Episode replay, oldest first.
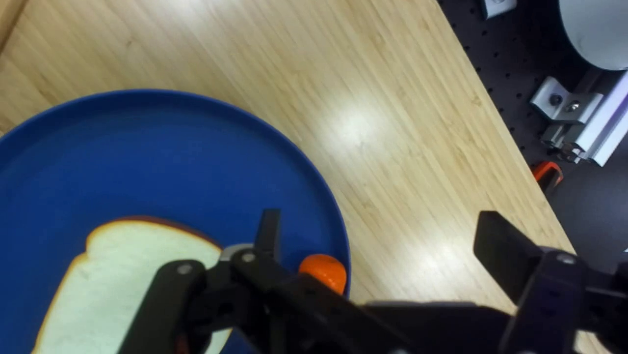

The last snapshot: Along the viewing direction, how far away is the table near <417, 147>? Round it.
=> 26 cm
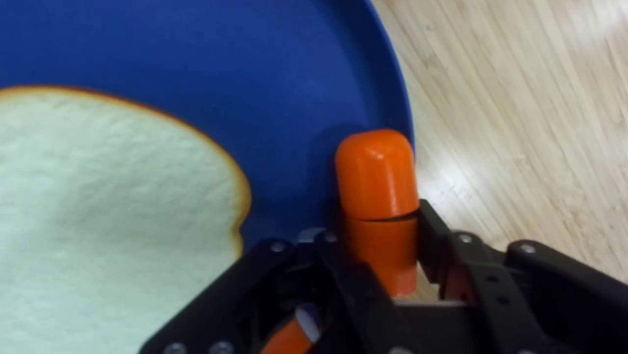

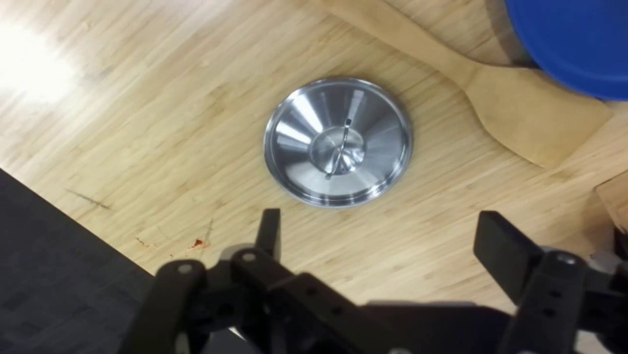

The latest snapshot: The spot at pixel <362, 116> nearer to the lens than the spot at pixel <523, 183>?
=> yes
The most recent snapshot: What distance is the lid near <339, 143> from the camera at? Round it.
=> 29 cm
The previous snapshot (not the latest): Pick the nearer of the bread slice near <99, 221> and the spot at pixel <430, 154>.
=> the bread slice near <99, 221>
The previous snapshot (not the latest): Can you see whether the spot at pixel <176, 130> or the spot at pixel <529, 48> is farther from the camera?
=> the spot at pixel <529, 48>
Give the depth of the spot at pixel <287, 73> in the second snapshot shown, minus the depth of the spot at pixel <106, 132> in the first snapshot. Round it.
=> -7 cm
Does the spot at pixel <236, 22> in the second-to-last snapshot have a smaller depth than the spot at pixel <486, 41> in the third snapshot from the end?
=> yes
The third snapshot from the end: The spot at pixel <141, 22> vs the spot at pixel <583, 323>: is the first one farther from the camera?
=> yes
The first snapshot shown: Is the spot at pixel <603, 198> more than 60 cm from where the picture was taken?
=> no
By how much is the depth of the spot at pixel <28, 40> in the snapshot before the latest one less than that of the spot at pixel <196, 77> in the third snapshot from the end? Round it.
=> 10 cm
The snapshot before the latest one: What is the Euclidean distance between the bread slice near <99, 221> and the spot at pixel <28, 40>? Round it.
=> 7 cm
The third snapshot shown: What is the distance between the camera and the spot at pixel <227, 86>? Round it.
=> 26 cm
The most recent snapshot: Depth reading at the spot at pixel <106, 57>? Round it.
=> 25 cm
